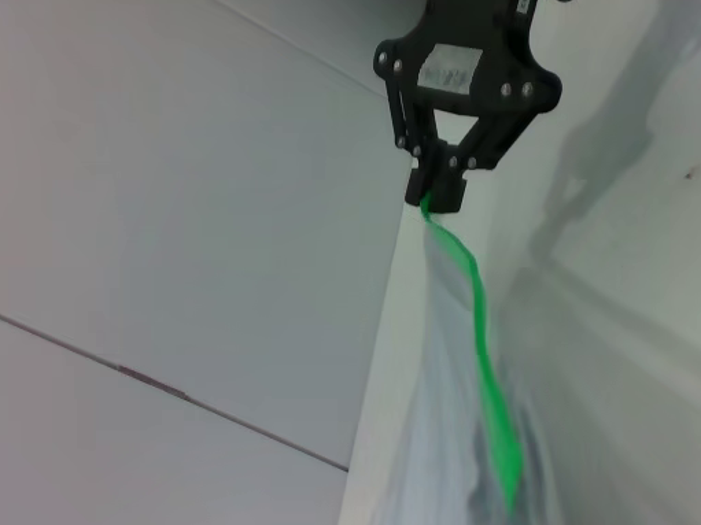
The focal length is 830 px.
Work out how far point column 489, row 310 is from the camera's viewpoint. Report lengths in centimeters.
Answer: around 48.6 centimeters
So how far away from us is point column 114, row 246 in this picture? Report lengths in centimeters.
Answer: around 57.6 centimeters
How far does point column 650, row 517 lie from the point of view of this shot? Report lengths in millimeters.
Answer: around 297 millimeters
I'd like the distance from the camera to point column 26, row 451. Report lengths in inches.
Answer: around 18.9 inches
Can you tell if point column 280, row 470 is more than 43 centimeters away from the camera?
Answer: yes
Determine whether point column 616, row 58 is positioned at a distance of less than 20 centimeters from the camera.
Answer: no
